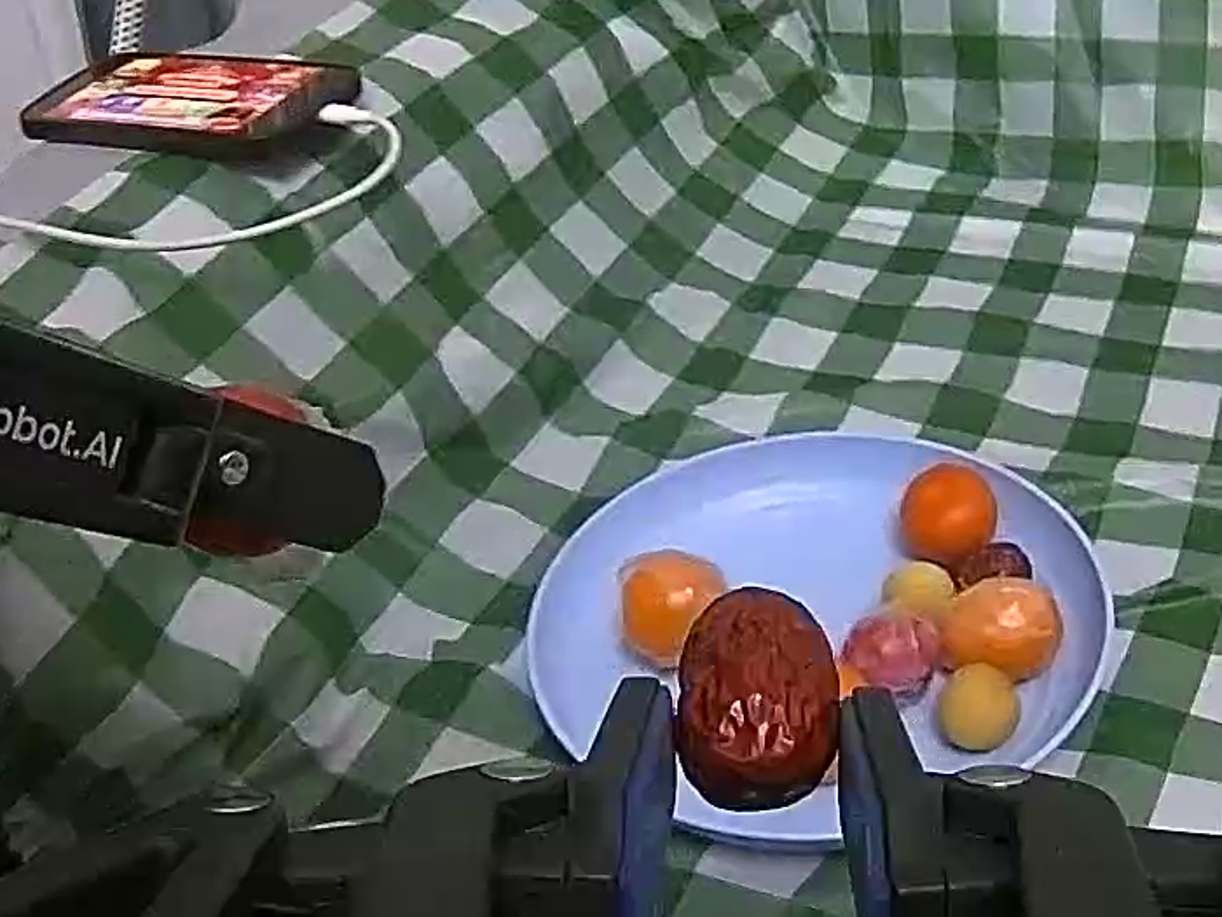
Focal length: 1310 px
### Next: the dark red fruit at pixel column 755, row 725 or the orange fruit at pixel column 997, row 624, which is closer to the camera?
dark red fruit

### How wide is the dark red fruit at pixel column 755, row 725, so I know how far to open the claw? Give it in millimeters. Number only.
16

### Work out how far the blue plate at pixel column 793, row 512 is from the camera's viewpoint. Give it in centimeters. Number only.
50.7

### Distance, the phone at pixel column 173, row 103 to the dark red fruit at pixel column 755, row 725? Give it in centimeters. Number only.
49.4

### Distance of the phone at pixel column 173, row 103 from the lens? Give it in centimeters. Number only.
51.7

